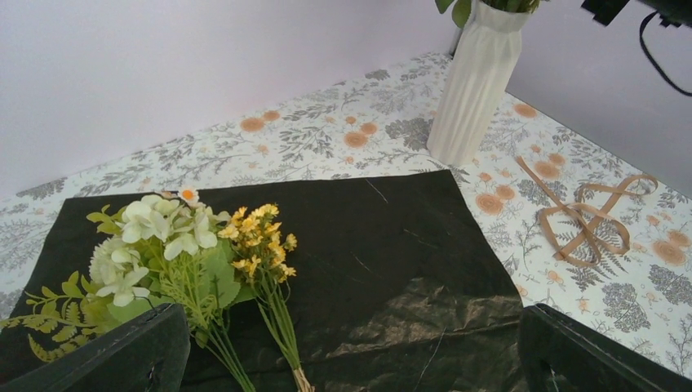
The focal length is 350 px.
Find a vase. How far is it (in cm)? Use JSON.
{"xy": [477, 82], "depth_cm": 46.8}
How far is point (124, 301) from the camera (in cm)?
31.0
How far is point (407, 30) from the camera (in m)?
0.752
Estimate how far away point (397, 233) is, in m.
0.475
